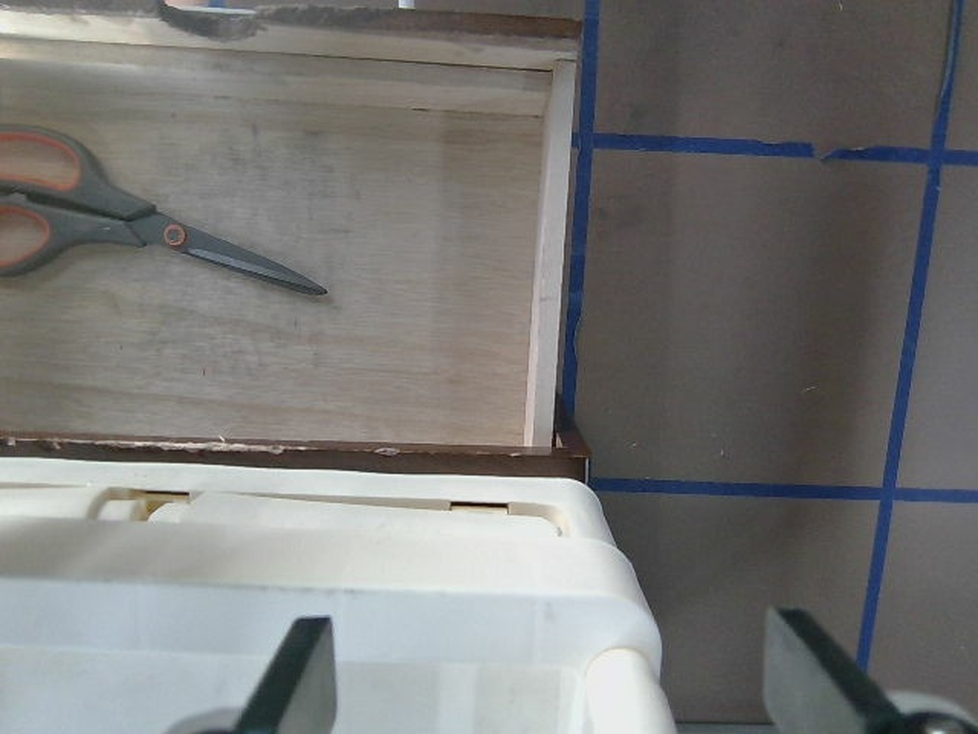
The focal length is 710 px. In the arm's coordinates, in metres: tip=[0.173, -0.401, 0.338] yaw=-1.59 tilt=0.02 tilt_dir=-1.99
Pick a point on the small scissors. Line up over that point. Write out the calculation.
Small scissors: at (52, 213)
Going straight down, the gripper lands at: (530, 541)
Offset right in the picture: about -0.225 m
Offset up in the picture: about 0.120 m
Picture right, in the arm's axes = (cos(yaw), sin(yaw)) = (cos(-1.59), sin(-1.59)) = (-0.019, -1.000)
Picture up, in the arm's axes = (-sin(yaw), cos(yaw)) = (1.000, -0.019)
Move = offset right * picture right + offset up * picture up = -0.225 * (-0.019, -1.000) + 0.120 * (1.000, -0.019) = (0.124, 0.223) m
Goal = tip + move = (0.173, -0.401) + (0.124, 0.223) = (0.297, -0.178) m
Length of the move = sqrt(0.124^2 + 0.223^2) = 0.255 m
Lined up to begin with (within 0.02 m)? 0.255 >= 0.02, so no
